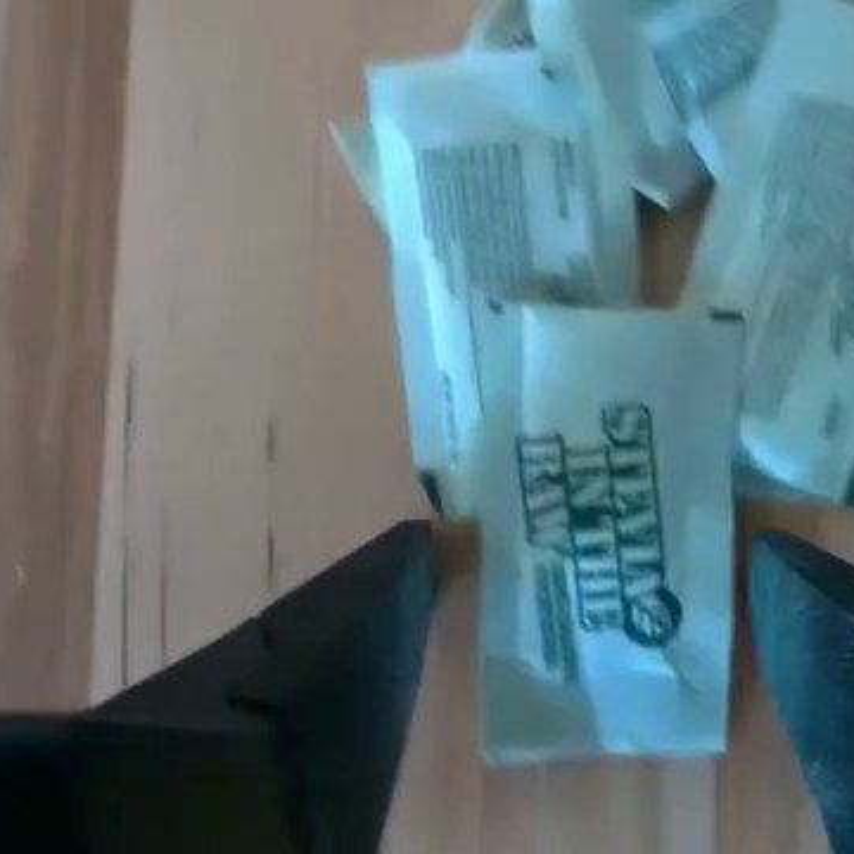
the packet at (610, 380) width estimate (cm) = 3.3
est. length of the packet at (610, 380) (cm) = 5.9
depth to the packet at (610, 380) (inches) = 4.0
